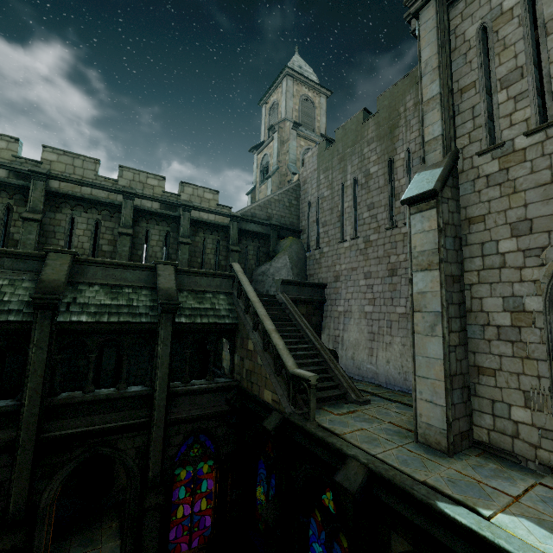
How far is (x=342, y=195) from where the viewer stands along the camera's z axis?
1631 cm

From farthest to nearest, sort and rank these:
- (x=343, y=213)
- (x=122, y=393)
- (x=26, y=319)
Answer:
1. (x=343, y=213)
2. (x=122, y=393)
3. (x=26, y=319)

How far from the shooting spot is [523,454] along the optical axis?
579 cm

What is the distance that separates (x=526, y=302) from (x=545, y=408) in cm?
212

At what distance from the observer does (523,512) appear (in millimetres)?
4340

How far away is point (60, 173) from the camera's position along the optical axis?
12641 mm

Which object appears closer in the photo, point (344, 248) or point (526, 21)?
point (526, 21)

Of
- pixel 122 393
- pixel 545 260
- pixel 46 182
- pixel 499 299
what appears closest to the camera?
pixel 545 260

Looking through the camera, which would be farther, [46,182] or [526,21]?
[46,182]

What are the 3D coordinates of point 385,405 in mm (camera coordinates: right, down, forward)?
(3700, 4373, 9359)

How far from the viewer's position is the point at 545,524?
4117 millimetres

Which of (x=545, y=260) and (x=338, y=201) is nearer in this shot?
(x=545, y=260)

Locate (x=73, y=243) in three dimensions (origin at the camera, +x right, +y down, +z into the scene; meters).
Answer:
(-9.39, -1.54, 12.82)

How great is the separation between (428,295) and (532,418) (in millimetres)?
3109

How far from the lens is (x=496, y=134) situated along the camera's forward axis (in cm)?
679

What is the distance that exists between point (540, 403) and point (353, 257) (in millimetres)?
9929

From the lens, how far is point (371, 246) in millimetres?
13969

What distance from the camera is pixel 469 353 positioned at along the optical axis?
681 centimetres

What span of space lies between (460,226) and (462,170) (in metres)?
1.52

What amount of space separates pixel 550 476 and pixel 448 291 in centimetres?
390

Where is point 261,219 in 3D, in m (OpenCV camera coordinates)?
(-0.97, -3.64, 17.77)

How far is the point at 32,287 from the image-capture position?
9.04 metres

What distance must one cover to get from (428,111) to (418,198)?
2.90m
